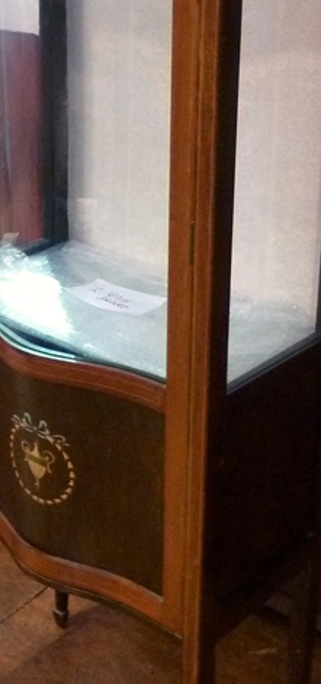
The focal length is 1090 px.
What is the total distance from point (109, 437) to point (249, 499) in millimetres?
169

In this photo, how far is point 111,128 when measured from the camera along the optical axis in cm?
138

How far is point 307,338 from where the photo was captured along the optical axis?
1232 millimetres

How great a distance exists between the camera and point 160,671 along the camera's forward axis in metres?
1.68

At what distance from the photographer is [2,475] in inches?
52.4

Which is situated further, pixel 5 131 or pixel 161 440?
pixel 5 131

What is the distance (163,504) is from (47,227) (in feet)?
1.63

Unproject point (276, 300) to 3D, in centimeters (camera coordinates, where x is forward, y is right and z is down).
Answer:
(126, 13, -5)

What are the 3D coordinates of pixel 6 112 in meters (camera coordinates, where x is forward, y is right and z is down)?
(1.43, -0.20, -0.30)

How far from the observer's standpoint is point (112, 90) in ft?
4.43

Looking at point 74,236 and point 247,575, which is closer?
point 247,575

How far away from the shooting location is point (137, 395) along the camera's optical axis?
3.70 feet

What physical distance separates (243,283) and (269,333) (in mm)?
64

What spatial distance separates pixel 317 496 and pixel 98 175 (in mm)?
497

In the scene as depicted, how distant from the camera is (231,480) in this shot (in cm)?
117

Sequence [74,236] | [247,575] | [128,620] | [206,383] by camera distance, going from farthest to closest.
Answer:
1. [128,620]
2. [74,236]
3. [247,575]
4. [206,383]

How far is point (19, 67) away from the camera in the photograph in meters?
1.43

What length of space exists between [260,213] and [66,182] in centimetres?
41

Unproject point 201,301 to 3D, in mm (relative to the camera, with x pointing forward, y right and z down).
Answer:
(1030, 38, -38)

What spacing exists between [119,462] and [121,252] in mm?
348

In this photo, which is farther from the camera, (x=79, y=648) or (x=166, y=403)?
(x=79, y=648)

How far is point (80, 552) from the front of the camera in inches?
50.1

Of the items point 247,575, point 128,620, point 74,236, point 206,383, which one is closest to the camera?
point 206,383
